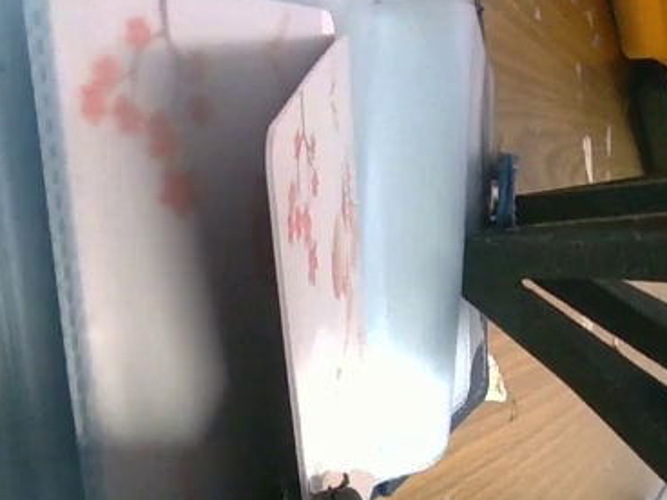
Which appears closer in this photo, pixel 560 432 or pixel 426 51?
pixel 426 51

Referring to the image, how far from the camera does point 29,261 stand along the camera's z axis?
66 mm

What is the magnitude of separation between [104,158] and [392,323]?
6.9 centimetres

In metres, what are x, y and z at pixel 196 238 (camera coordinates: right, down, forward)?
(-0.015, -0.001, 0.078)

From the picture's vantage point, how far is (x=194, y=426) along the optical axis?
7.9 cm

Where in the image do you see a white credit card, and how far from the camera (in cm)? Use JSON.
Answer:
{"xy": [325, 290], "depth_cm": 8.8}

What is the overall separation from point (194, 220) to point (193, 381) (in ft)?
0.059

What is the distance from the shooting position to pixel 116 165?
6.7 cm

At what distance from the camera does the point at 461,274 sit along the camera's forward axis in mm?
161

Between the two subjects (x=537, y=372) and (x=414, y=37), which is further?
(x=537, y=372)

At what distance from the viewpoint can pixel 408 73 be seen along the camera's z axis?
12.5 cm

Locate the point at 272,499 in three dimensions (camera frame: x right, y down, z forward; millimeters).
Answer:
(-7, 31, 86)

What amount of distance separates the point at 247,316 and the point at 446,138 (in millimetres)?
65

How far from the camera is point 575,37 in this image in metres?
0.255

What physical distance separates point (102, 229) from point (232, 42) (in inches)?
1.12

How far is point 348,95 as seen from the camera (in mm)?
107

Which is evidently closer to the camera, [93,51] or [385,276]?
[93,51]

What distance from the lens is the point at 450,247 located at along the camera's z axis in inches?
5.51
